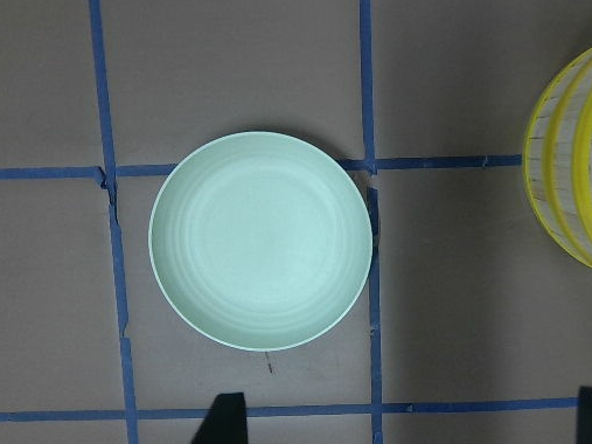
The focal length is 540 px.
(1) In the real world, how wide is the plate? Tell me briefly.
Solution: Maybe 0.199 m.
(2) What's the distance to the plate from the camera position? Tell me briefly.
Solution: Close to 0.504 m.
